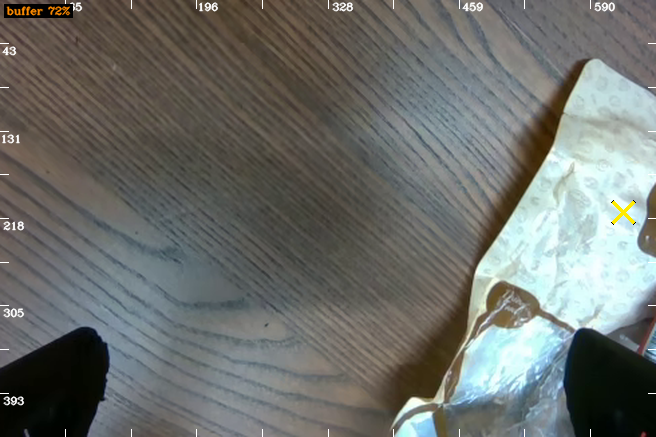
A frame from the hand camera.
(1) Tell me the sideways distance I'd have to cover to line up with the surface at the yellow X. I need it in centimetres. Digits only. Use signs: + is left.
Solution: -11.6
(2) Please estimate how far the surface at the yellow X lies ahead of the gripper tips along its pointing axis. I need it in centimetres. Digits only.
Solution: 7.9
